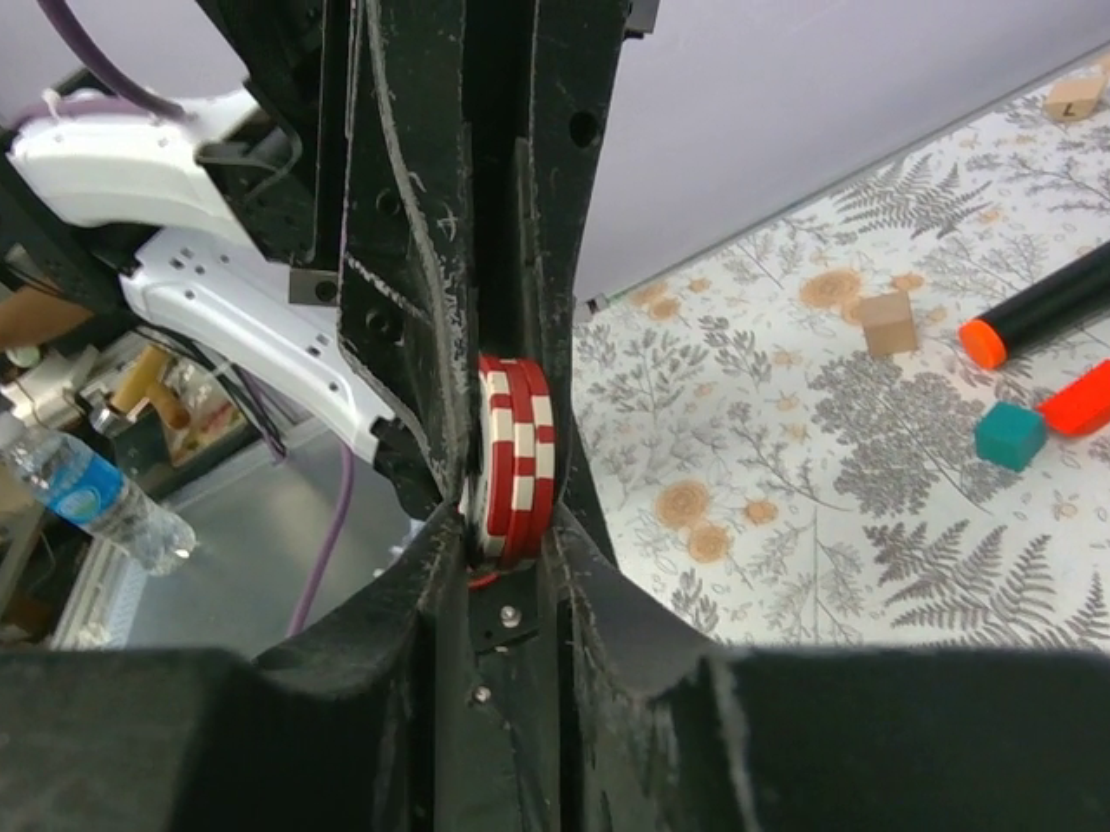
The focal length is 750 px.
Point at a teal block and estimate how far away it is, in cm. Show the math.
Location: (1013, 429)
Endpoints: (1000, 466), (1019, 408)
Apparent size = √((1019 - 1000)² + (466 - 408)²) = 61 px
Real size ≈ 3.4 cm
Depth = focal length · real size / apparent size = 750 · 3.4 / 61 = 41.8 cm
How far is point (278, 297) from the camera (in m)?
0.487
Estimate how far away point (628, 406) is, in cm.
61.2
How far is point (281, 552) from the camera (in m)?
0.713
